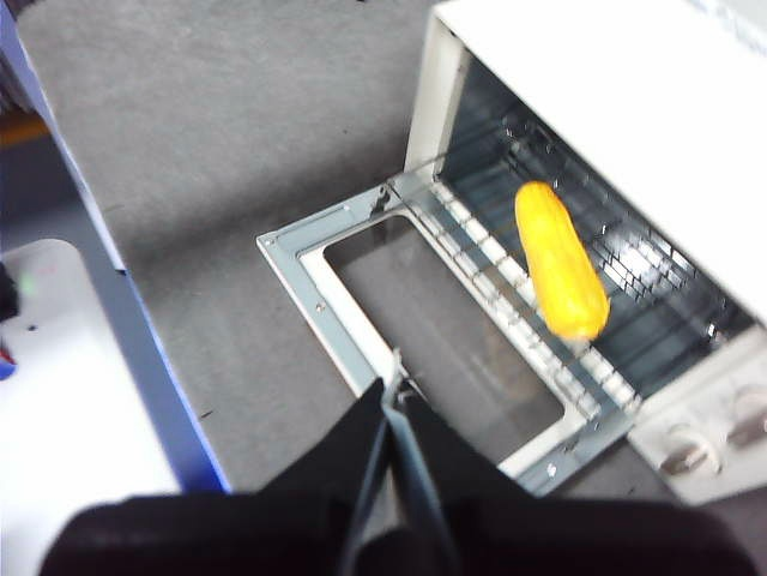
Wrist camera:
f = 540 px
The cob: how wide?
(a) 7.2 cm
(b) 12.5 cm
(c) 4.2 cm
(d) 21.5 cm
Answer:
(c)
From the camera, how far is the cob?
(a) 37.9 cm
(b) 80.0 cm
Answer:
(a)
